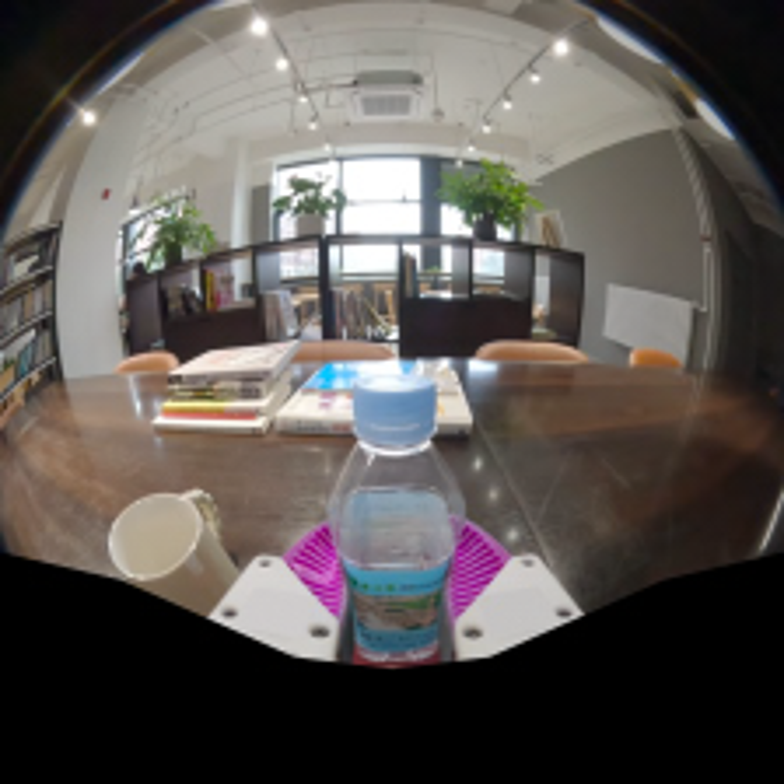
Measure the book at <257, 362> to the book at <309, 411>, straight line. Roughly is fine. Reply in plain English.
The distance from the book at <257, 362> to the book at <309, 411> is 16 centimeters.
